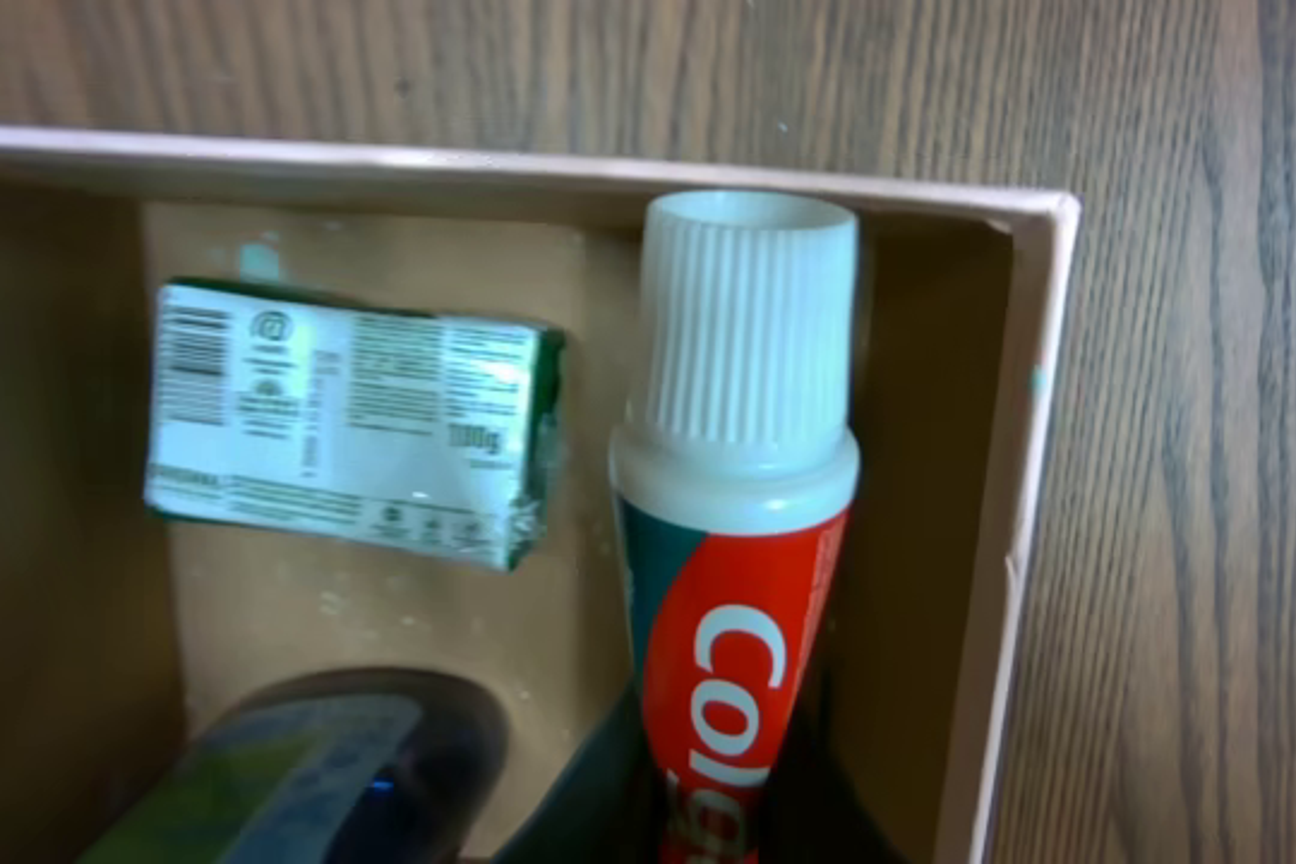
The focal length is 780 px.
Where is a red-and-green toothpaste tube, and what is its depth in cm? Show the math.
Position in the image: (735, 457)
Edges: (622, 526), (841, 526)
Apparent size = 841 - 622 = 219 px
Actual size ~ 1.8 cm
Distance = focal length * actual size / apparent size = 780 * 1.8 / 219 = 6.4 cm
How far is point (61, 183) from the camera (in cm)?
14.6
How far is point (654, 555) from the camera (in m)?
0.064
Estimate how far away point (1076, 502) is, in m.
0.200
